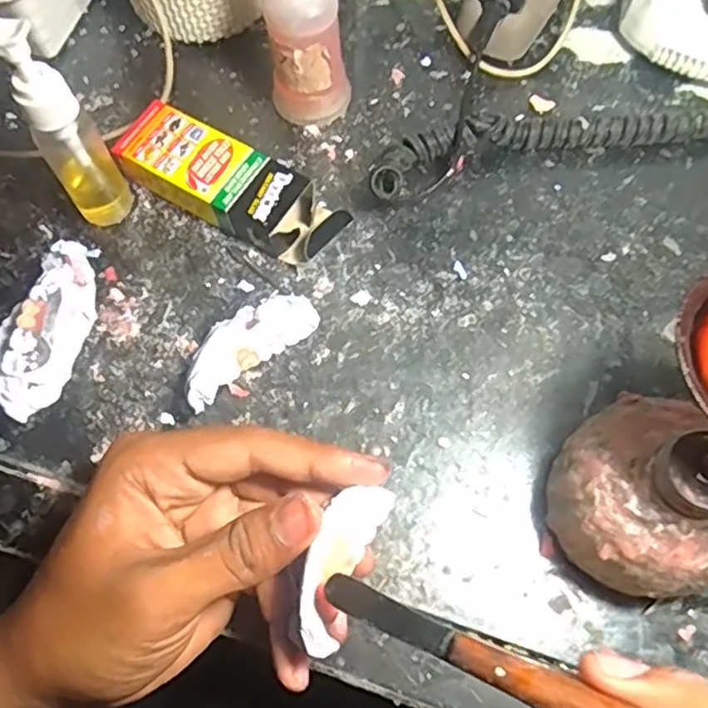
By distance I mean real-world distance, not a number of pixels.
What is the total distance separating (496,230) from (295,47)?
13.7cm

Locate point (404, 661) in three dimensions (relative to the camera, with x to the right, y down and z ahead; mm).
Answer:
(21, 127, 273)

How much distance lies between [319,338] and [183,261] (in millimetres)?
85

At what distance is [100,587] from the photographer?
8.51 inches

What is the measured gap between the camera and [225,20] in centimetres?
38.9

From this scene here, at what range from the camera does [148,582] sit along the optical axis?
215 mm

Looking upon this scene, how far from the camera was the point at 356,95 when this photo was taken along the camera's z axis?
38.4 centimetres

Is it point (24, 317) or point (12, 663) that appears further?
point (24, 317)

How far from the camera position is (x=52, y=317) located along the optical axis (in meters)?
0.31

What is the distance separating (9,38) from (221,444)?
0.18m

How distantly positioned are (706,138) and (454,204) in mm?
142

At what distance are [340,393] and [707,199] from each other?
223 mm

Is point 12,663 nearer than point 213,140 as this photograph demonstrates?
Yes

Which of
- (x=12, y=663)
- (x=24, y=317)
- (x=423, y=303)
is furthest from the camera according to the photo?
(x=423, y=303)

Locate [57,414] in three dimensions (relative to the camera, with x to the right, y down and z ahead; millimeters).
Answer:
(-141, 29, 316)

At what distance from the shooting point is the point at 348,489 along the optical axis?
24.0 cm

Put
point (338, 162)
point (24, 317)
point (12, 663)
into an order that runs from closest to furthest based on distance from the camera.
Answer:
point (12, 663) → point (24, 317) → point (338, 162)

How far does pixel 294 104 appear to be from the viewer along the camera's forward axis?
0.36m

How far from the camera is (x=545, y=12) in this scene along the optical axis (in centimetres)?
39.4

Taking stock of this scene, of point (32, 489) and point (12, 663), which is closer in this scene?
point (12, 663)

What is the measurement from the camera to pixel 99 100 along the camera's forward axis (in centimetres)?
38.5

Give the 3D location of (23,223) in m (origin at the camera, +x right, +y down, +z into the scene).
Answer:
(-0.178, -0.071, 0.357)

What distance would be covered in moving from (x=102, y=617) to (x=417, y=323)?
0.19 meters
